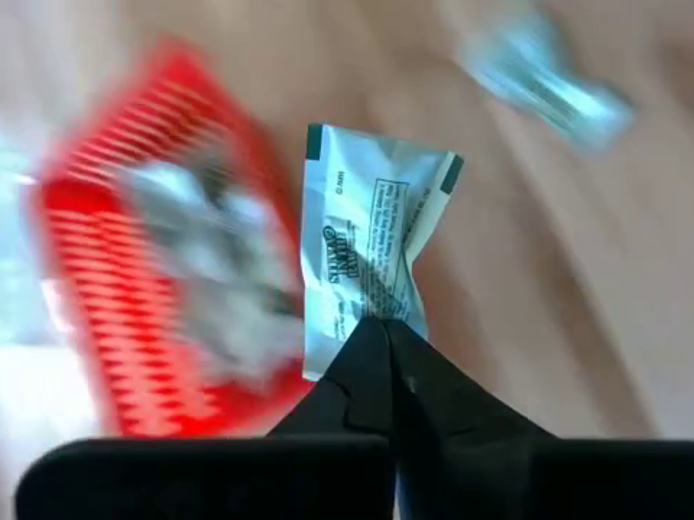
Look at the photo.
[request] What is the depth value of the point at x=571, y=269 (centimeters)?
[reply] I'd estimate 17.5 centimeters.
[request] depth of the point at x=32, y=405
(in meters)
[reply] Around 0.289 meters.
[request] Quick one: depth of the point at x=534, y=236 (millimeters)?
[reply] I'd estimate 180 millimeters.
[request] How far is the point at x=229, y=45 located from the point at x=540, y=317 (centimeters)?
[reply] I'd say 19.5 centimeters.
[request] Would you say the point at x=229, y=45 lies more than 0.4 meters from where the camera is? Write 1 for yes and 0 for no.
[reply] 0
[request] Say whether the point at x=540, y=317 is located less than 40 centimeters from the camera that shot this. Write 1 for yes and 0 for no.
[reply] 1
